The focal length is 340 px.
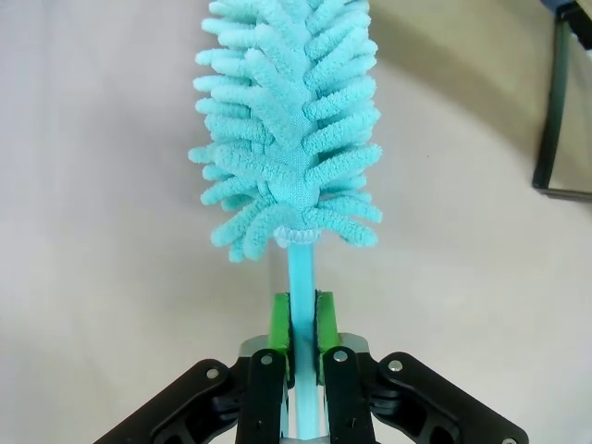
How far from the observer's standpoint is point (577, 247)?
0.863 feet

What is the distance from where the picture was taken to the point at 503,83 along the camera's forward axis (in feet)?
0.704

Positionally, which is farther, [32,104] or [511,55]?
[511,55]

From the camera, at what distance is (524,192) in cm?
23.3

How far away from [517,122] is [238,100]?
0.776 ft

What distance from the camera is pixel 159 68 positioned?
16.9 cm

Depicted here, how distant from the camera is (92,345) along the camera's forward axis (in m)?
0.187

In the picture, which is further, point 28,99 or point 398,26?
point 398,26

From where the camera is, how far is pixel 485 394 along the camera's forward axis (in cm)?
26.6

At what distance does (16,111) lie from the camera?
6.01 inches

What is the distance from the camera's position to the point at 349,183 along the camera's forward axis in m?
0.121

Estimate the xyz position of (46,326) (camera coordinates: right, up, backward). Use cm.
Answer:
(-17.2, -6.8, -17.8)

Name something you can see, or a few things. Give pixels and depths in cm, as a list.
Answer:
- teal duster [288,140]: 10.7 cm

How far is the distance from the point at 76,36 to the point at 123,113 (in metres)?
0.067

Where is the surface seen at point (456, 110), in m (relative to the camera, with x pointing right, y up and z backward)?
(0.114, 0.083, -0.209)

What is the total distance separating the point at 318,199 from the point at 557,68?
0.995 ft

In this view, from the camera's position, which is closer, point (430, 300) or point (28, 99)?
point (28, 99)

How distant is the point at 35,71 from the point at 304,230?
0.659 ft
